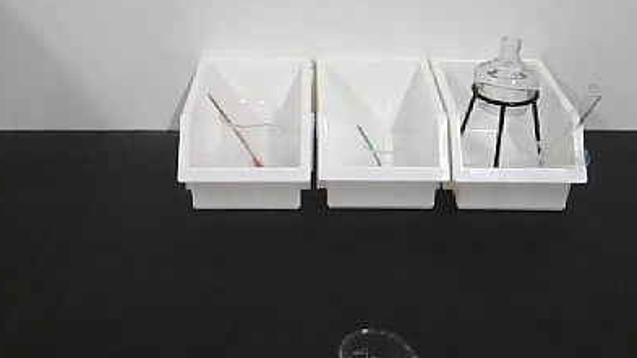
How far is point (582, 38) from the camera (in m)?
1.099
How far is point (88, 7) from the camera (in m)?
1.071
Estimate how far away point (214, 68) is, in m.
1.099
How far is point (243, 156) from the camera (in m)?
1.063
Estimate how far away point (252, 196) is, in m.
0.950
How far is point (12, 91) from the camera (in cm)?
112.9
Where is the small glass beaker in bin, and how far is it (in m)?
(253, 114), 1.115 m
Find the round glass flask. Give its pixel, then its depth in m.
(508, 86), 0.967 m
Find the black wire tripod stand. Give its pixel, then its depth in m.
(534, 101), 1.050 m
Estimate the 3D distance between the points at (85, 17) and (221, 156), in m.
0.263
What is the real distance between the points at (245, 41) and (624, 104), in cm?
54.9
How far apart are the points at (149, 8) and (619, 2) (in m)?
0.638
